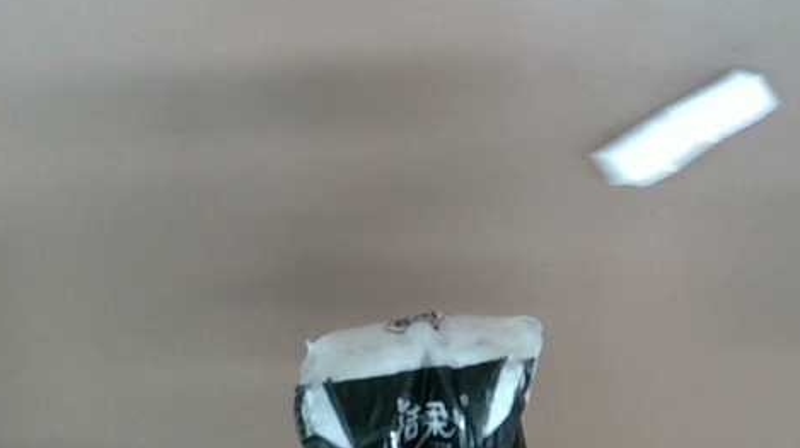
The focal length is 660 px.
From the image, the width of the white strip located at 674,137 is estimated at 2.5 cm.
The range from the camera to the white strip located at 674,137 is 29.1 cm.
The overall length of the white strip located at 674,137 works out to 8.0 cm.
